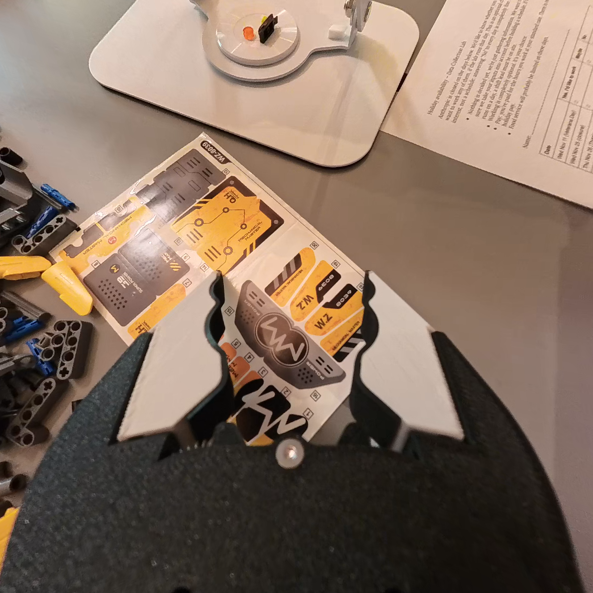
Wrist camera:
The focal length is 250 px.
nearer of pixel [428, 101] and pixel [351, 258]: pixel [351, 258]
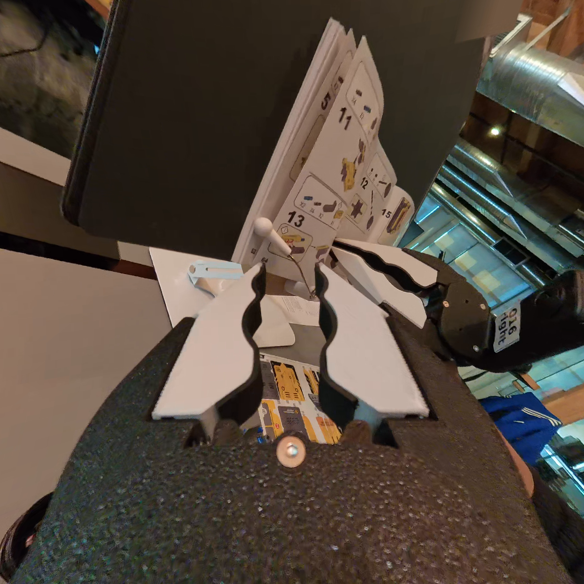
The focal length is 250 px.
nearer of pixel [582, 475] and pixel [442, 137]: pixel [442, 137]
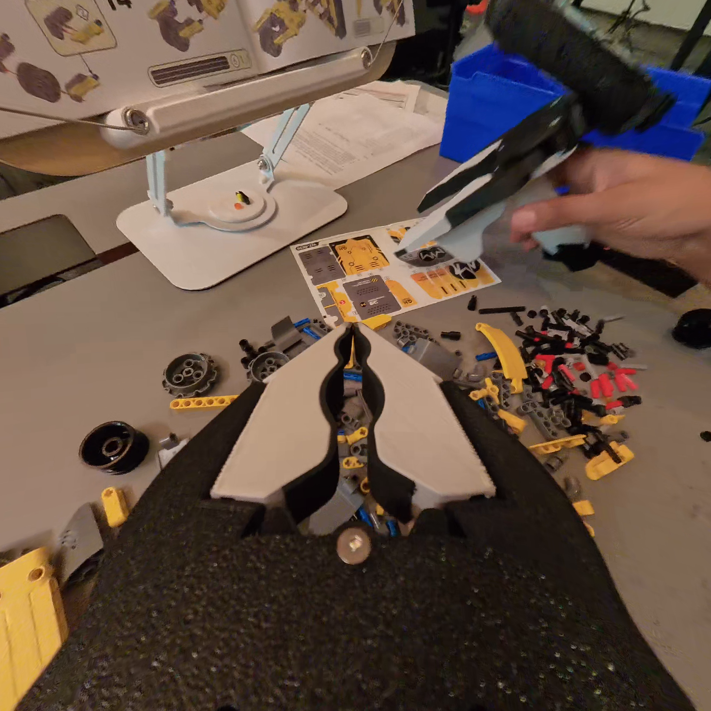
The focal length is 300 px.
nearer of pixel [501, 203] and pixel [233, 281]: pixel [501, 203]
